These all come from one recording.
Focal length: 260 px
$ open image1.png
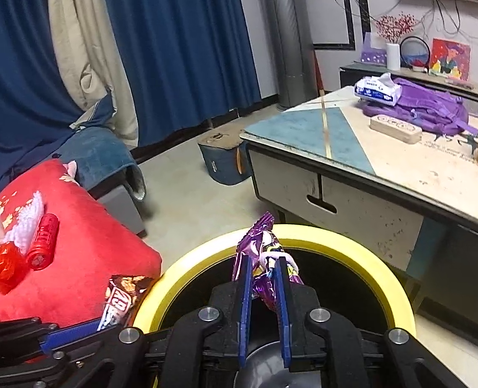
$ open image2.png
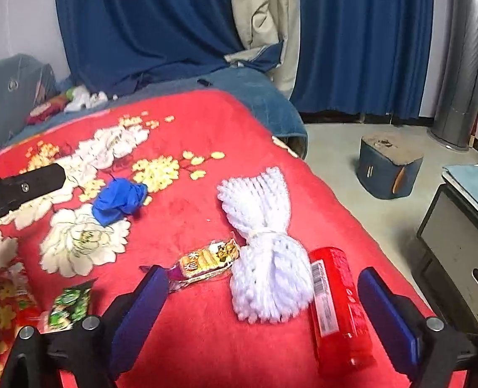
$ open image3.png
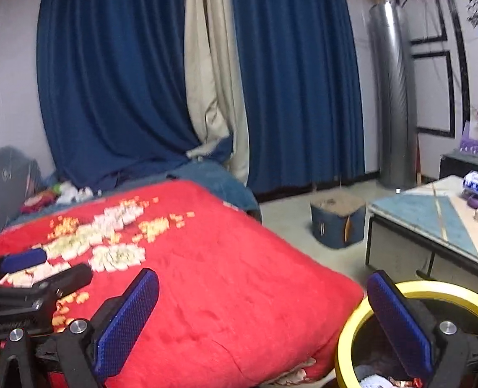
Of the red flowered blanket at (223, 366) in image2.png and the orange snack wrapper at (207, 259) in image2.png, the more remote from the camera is the orange snack wrapper.
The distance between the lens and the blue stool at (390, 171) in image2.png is 102.6 cm.
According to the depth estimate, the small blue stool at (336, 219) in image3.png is 130.7 cm from the camera.
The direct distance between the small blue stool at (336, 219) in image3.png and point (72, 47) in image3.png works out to 216.4 cm.
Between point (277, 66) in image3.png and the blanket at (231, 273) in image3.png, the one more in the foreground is the blanket at (231, 273) in image3.png.
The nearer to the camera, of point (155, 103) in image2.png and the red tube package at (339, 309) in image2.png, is the red tube package at (339, 309) in image2.png.
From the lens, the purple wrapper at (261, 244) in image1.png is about 14.9 cm away.
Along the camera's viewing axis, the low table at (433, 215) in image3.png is 68.6 cm out.
